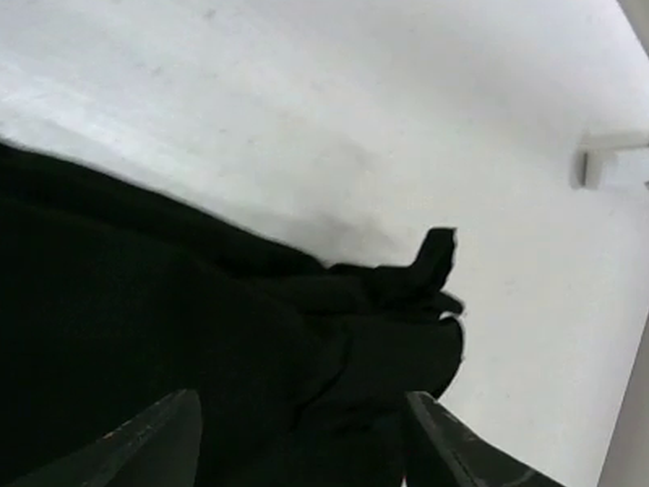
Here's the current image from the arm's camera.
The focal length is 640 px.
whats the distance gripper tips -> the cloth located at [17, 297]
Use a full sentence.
Measured from the fingertips, the cloth is 9.7 cm away.

